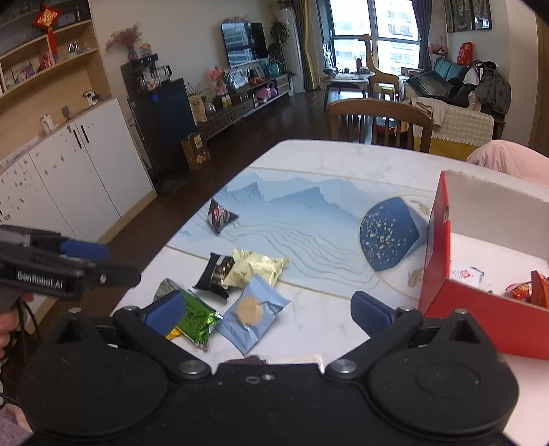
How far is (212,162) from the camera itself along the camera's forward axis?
7.963 ft

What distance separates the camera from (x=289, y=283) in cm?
34.3

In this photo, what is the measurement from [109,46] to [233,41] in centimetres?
198.8

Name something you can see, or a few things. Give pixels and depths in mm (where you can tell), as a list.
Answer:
- orange packet (528, 292)
- black triangular packet (220, 216): 433 mm
- wooden chair (377, 117)
- gold packet (256, 268): 318 mm
- green packet (196, 319): 288 mm
- white packet (467, 274): 266 mm

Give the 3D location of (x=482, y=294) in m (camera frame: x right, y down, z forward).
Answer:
(0.187, 0.053, 0.161)

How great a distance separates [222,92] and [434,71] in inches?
100.77

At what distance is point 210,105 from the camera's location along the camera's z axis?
8.735 ft

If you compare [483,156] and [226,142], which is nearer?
[483,156]

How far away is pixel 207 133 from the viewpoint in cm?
248.9

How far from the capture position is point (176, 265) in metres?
0.400

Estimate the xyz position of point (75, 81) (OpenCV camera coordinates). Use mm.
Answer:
(-1587, -1246, 1345)

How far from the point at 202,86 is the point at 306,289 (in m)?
3.131

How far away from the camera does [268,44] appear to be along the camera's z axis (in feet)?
11.686

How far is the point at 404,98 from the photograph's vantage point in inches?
83.29

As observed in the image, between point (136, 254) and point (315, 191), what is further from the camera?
point (136, 254)

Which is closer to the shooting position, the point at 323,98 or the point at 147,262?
the point at 147,262

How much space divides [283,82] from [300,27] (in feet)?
4.092

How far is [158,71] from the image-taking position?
76.20 inches
